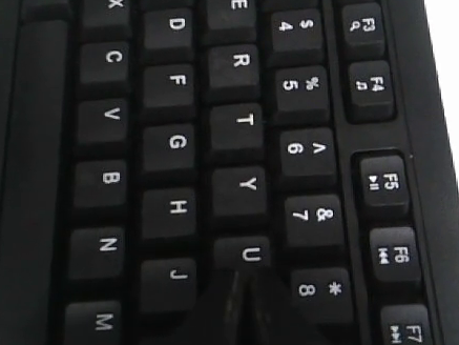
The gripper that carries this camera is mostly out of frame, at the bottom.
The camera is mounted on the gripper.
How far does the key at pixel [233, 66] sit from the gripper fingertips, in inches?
Close to 2.9 in.
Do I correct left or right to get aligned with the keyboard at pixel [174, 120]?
Looks like left.
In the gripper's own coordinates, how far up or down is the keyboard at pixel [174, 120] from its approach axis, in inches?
Move the gripper 1.6 in up.
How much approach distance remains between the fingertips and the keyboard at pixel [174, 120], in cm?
Looks like 4.3 cm.
